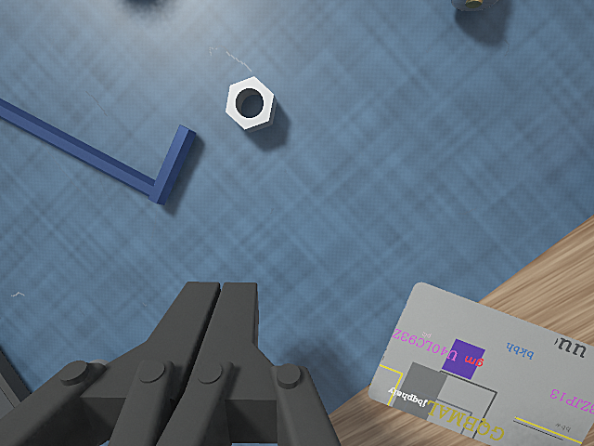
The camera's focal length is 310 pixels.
**Quick check: how far is the point at <415, 153> from the card @ <486, 373>?
[A] 19.1 cm [B] 9.2 cm [C] 4.4 cm [D] 2.1 cm**
B

**Say the depth of the hex key @ <103, 160>.
[A] 12.1 cm [B] 6.0 cm**
A

**Need depth of the card @ <486, 373> from the camera.
[A] 2.8 cm [B] 5.9 cm [C] 12.6 cm**
C

**What is the distance between the camera and the point at <205, 91>?
[A] 12.1 cm [B] 25.9 cm**
A

**Depth estimate for the nut @ <239, 97>, please.
[A] 18.3 cm [B] 11.5 cm [C] 7.2 cm**
B

**Does the point at <415, 153> lie beyond 20 cm of the camera?
[A] No [B] Yes**
A

